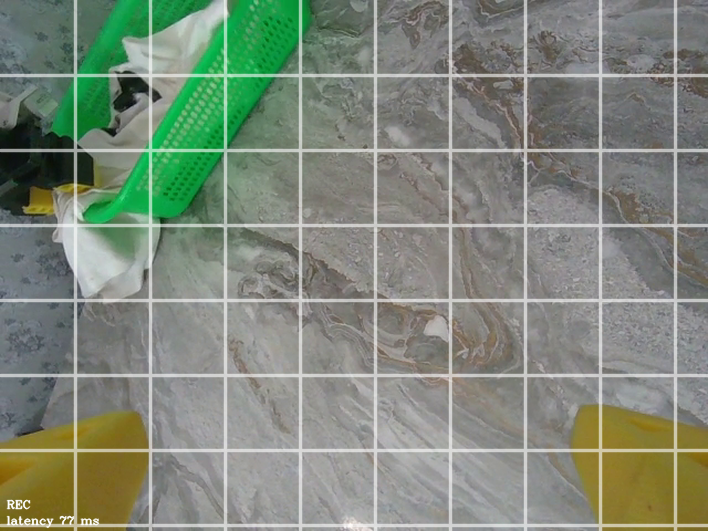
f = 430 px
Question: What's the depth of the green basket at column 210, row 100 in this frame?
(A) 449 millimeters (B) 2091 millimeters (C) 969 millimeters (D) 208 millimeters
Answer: A

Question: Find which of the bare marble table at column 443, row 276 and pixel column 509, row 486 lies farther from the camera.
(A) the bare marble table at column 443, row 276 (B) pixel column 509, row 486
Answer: A

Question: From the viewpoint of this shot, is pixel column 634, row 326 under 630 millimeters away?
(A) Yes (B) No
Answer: A

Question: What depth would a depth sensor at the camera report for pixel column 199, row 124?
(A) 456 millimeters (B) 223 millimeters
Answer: A

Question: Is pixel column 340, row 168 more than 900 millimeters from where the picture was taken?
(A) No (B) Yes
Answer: A

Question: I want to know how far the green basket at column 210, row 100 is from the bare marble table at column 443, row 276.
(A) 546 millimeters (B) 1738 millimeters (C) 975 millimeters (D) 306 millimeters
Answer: D

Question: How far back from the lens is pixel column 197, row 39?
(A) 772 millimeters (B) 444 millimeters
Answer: B

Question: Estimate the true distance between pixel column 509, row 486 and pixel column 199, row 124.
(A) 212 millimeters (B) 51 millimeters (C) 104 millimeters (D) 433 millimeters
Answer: D

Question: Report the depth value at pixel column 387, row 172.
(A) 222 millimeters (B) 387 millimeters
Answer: B

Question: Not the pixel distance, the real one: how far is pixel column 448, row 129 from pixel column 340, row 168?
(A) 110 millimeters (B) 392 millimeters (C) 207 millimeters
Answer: A

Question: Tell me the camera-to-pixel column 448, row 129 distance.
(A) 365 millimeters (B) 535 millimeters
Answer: A

